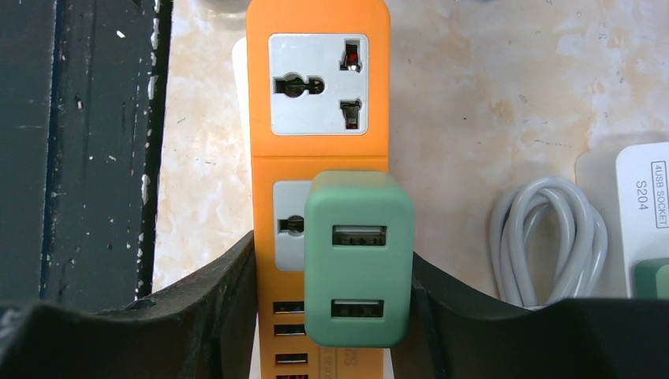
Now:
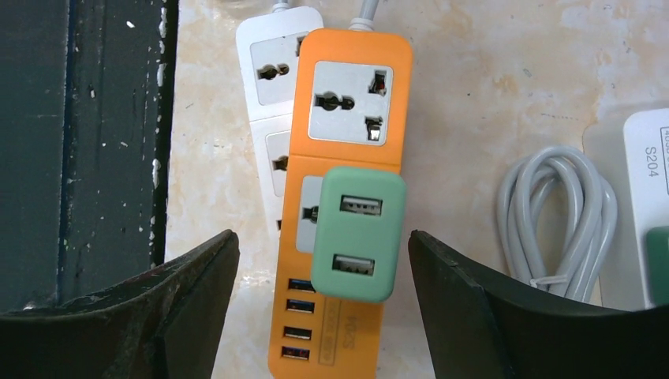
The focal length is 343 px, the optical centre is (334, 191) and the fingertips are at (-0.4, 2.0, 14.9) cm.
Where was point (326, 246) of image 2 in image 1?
[320, 289]
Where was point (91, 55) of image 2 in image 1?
[79, 65]
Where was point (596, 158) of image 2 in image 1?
[587, 187]
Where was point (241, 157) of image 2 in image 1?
[234, 175]
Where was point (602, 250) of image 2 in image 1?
[591, 281]
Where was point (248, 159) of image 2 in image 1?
[241, 177]
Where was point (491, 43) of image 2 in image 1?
[489, 68]
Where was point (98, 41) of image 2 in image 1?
[86, 50]
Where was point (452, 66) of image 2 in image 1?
[449, 89]
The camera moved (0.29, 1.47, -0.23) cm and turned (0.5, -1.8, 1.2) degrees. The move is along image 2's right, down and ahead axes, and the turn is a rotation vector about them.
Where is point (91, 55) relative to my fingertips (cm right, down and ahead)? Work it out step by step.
In image 1: (79, 65)
Lens distortion: small
Corrected for the turn = (79, 65) rotated by (-0.5, 1.8, -1.2) degrees = (94, 76)
Parallax in y = 76 − 55 = 21 px
Pixels from centre = 76 − 191 = -115 px
Depth = (focal length × move down − pixels from centre × move ahead) ÷ parallax = (343 × 1.47 − (-115) × (-0.23)) ÷ 21 = (504.21 − 26.45) ÷ 21 = 477.76 ÷ 21 = 22.8 cm
Right of the camera ≈ -16.4 cm
Down from the camera ≈ -9.2 cm
Offset = (right, down, depth) − fingertips = (-16.4, -9.2, 22.8) − (-0.4, 2.0, 14.9) = (-16.0, -11.2, 7.9) cm
Between the fingers? no
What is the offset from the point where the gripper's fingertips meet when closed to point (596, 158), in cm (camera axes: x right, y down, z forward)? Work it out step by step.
In image 1: (587, 187)
Lens distortion: small
Corrected for the turn = (587, 187) rotated by (-0.5, 1.8, -1.2) degrees = (604, 184)
Parallax in y = 184 − 158 = 26 px
Pixels from centre = 184 − 191 = -7 px
Depth = (focal length × move down − pixels from centre × move ahead) ÷ parallax = (343 × 1.47 − (-7) × (-0.23)) ÷ 26 = (504.21 − 1.61) ÷ 26 = 502.6 ÷ 26 = 19.3 cm
Right of the camera ≈ 15.0 cm
Down from the camera ≈ -1.9 cm
Offset = (right, down, depth) − fingertips = (15.0, -1.9, 19.3) − (-0.4, 2.0, 14.9) = (15.4, -3.9, 4.4) cm
Between the fingers? no
